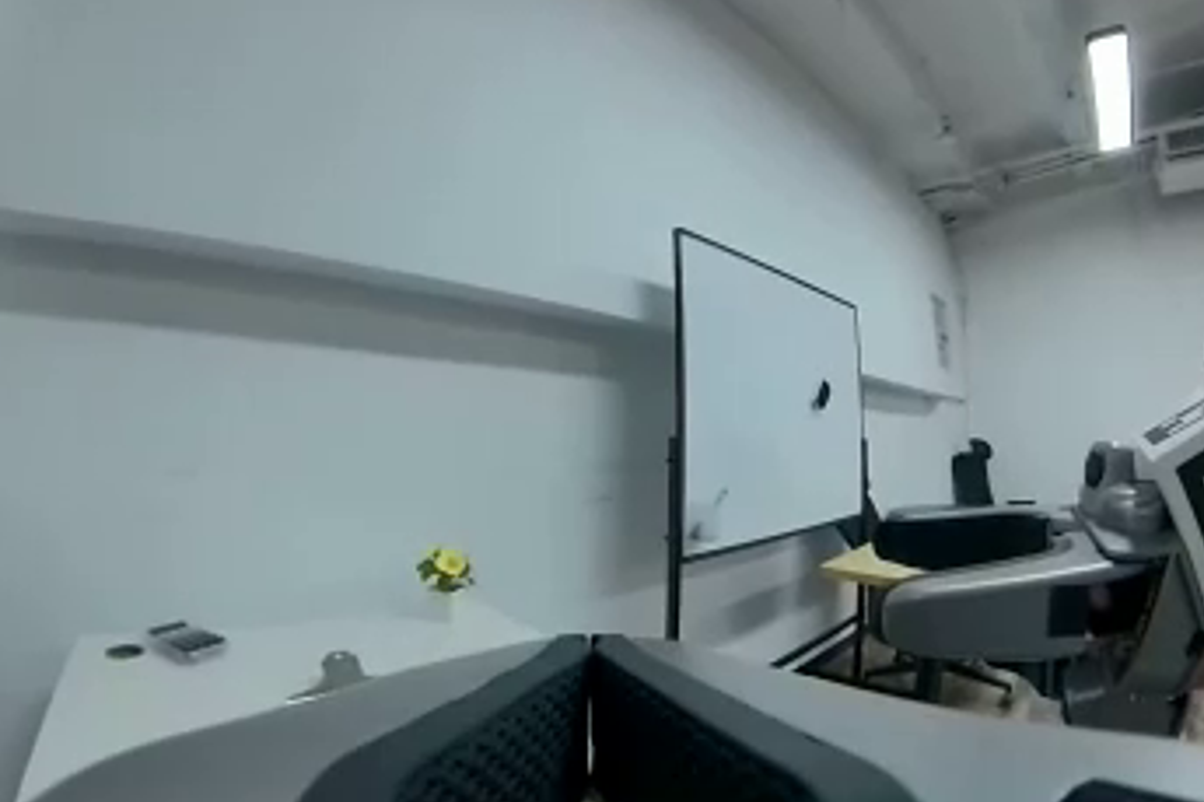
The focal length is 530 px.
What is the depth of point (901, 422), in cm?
303.2
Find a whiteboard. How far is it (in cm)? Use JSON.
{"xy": [771, 453], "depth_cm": 158.7}
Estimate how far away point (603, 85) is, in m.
1.562
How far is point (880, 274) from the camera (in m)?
2.908
